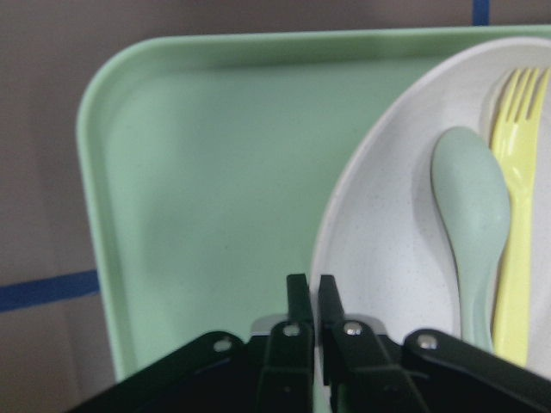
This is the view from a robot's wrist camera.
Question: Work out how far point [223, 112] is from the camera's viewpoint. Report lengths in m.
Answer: approx. 0.172m

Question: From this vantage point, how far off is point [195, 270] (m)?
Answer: approx. 0.176m

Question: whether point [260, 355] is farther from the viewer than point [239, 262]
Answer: no

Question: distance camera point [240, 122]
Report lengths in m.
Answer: approx. 0.175m

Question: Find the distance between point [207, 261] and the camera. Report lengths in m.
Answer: approx. 0.177m

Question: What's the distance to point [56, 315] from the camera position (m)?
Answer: approx. 0.161m

